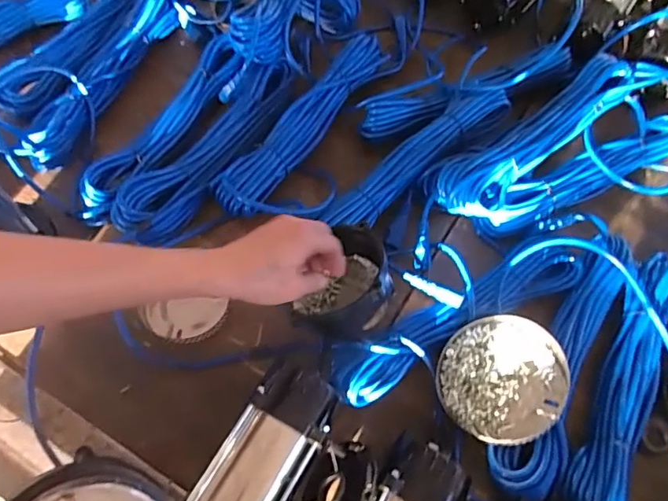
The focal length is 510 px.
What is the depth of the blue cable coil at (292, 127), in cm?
71.3
